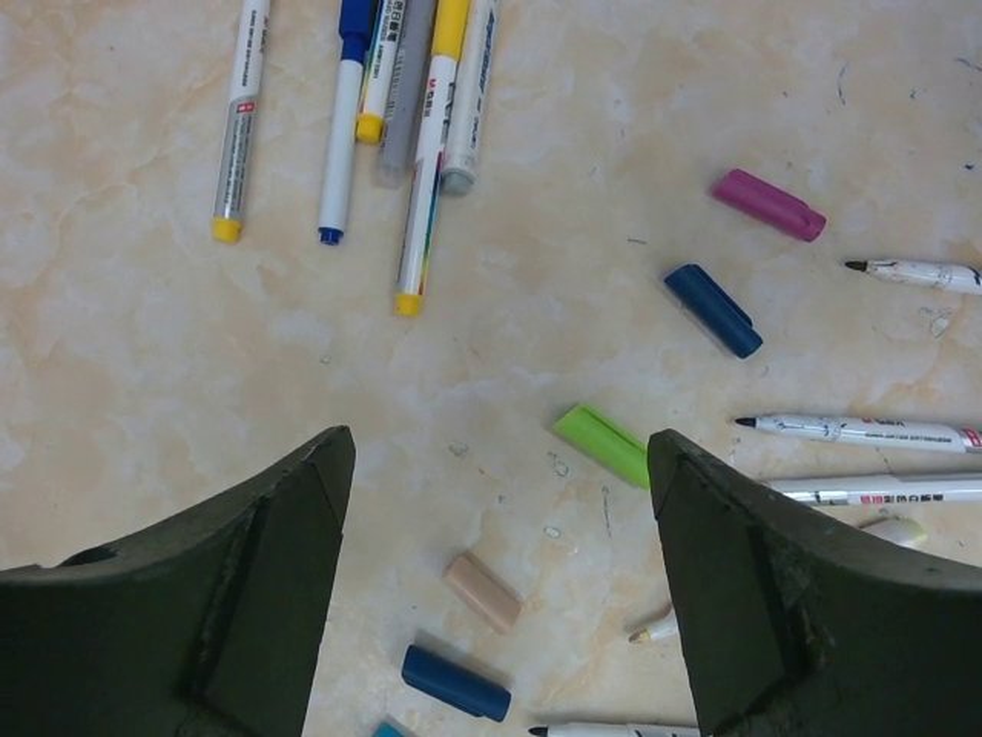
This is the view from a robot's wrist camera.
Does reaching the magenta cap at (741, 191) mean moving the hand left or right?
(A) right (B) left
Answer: (A) right
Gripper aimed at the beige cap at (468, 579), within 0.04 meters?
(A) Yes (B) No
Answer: (B) No
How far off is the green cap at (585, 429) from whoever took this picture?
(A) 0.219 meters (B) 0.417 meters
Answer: (A) 0.219 meters
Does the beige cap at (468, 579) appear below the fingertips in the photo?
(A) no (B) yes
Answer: (B) yes
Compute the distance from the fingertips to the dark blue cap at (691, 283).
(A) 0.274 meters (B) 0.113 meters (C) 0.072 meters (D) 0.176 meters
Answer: (B) 0.113 meters
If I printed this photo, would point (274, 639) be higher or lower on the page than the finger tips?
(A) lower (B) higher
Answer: (A) lower
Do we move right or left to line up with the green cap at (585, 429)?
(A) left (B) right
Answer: (B) right
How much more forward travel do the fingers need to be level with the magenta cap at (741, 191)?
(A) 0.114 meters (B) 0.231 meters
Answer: (A) 0.114 meters
